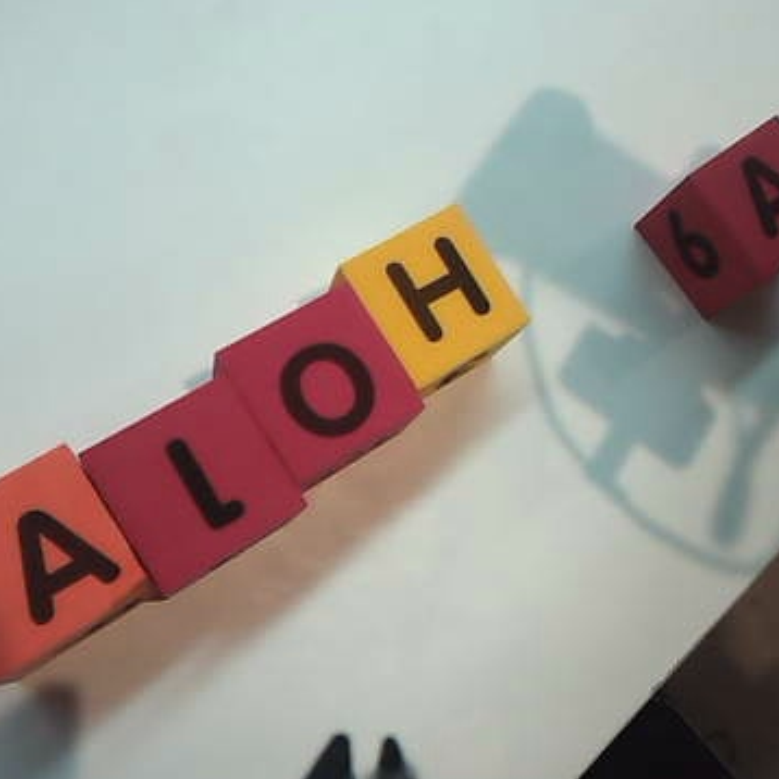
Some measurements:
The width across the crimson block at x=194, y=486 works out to 5.0 cm.
